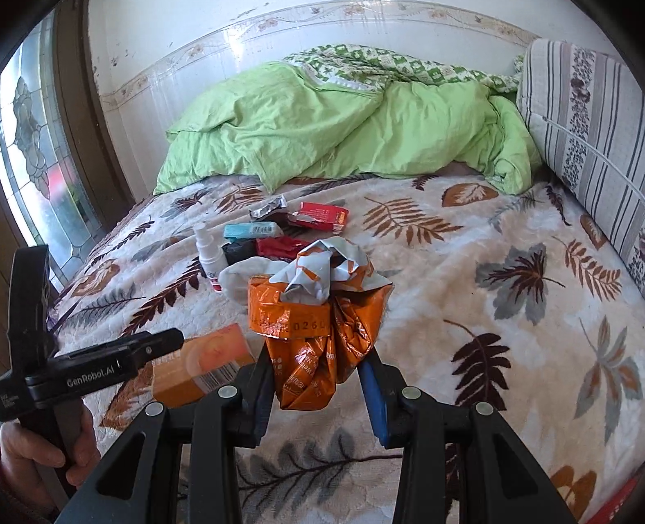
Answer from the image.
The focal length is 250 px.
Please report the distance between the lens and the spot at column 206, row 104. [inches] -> 21.5 in
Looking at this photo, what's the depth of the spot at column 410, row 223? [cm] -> 36.1 cm
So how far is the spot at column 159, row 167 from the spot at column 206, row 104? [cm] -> 59.3 cm
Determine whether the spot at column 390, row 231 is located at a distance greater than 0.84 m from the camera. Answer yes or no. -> No
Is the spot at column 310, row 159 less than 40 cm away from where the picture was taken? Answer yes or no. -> No
